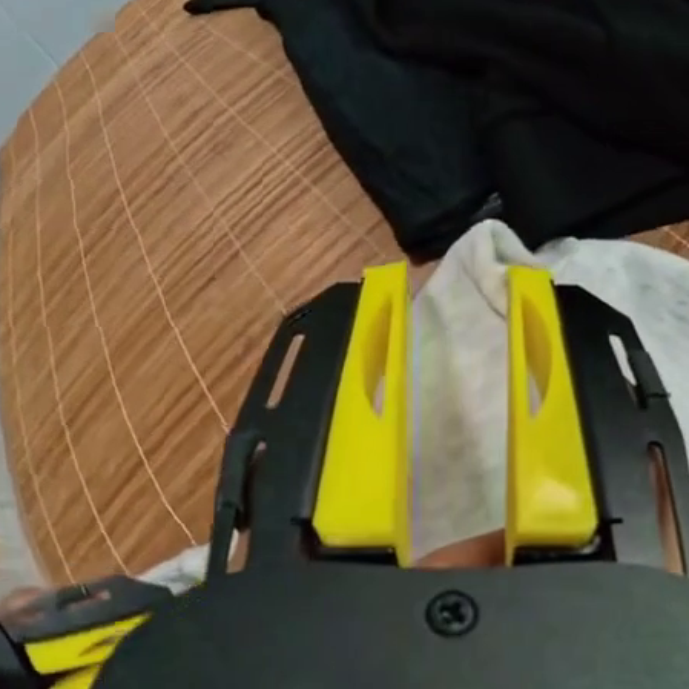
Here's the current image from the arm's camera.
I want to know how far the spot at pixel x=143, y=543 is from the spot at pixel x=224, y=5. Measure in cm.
approx. 60.3 cm
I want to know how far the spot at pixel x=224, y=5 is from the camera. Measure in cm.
approx. 46.1 cm
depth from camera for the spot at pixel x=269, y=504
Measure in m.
approx. 0.073 m
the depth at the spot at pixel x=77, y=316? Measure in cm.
approx. 34.4 cm
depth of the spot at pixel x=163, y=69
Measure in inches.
approx. 18.3 in
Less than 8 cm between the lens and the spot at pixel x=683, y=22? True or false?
false
